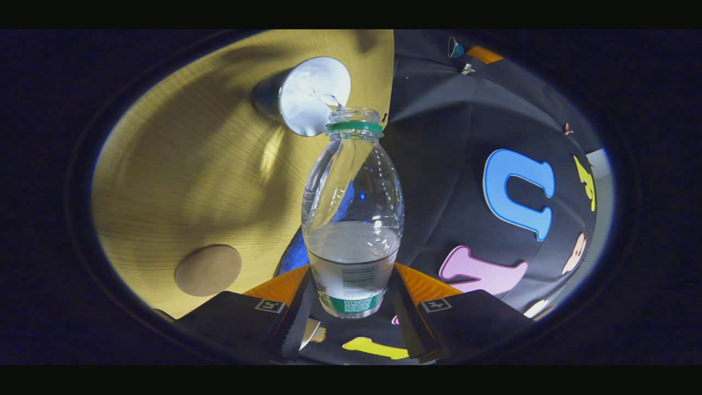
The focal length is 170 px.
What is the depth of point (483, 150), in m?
0.373
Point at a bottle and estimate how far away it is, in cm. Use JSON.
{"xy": [352, 198], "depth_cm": 9.0}
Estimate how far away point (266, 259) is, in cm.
19.1
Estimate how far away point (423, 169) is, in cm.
45.7
